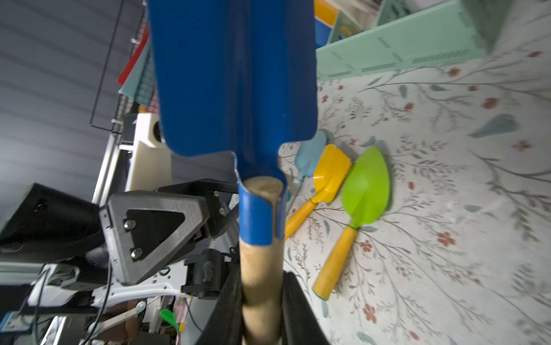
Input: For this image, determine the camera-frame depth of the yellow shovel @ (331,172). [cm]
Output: 34.2 cm
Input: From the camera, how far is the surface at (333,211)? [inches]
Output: 13.8 in
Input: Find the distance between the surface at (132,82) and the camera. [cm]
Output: 39.4 cm
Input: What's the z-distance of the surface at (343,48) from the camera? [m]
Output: 0.305 m
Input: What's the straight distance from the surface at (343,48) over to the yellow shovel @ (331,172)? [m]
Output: 0.178 m
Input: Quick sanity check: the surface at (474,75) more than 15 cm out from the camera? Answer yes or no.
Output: Yes
